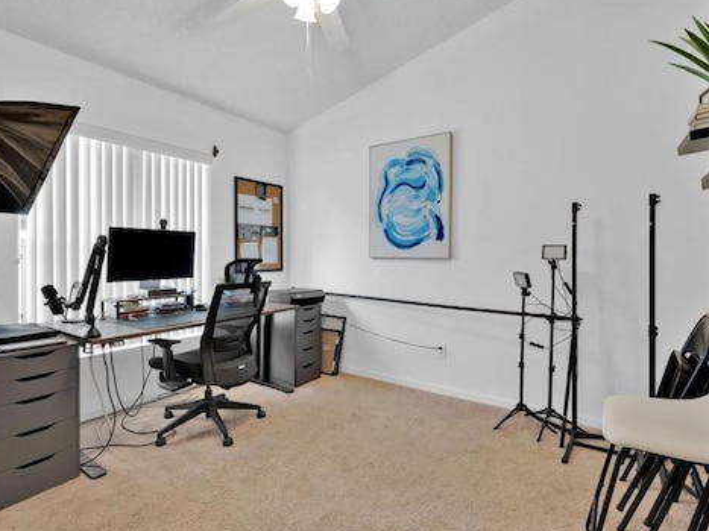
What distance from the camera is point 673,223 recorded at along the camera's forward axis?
268 cm

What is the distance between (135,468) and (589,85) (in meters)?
3.72

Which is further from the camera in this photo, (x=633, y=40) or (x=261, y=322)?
(x=261, y=322)

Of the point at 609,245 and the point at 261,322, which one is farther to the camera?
the point at 261,322

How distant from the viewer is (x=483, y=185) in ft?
11.2

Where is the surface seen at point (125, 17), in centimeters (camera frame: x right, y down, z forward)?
(-141, -153, 257)

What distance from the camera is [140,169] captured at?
10.9ft

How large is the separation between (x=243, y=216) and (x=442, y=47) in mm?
2335

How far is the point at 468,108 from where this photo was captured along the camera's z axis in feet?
11.3

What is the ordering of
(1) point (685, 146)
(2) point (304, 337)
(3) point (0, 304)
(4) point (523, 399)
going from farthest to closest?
(2) point (304, 337), (4) point (523, 399), (3) point (0, 304), (1) point (685, 146)

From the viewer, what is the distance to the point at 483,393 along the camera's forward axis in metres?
3.47

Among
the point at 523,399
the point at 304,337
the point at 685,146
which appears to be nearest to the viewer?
the point at 685,146

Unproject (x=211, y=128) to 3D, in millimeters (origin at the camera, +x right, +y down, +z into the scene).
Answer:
(-1289, -1243, 3815)

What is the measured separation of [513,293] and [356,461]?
1.71 metres

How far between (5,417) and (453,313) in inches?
117

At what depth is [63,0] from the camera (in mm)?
2360

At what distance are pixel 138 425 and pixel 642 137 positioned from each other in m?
3.86

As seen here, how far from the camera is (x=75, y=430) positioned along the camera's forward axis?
7.48 ft

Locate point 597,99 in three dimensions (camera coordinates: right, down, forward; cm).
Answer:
(164, -113, 291)

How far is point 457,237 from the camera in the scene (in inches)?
140

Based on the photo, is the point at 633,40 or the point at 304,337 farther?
the point at 304,337

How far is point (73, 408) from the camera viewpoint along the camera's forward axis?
2.26 meters

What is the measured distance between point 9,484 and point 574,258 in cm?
329
